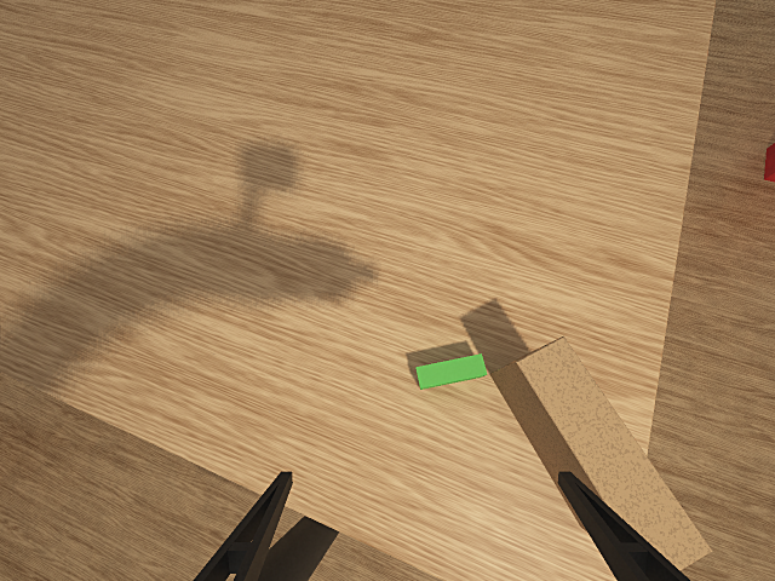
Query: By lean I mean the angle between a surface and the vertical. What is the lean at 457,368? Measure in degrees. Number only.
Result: 90
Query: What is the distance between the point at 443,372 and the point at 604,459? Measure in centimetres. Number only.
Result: 15.5
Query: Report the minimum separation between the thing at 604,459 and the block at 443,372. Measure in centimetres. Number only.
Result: 1.0
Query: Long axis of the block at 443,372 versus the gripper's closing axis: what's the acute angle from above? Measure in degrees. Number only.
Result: 11
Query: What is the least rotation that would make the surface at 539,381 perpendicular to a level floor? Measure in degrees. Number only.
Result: 89
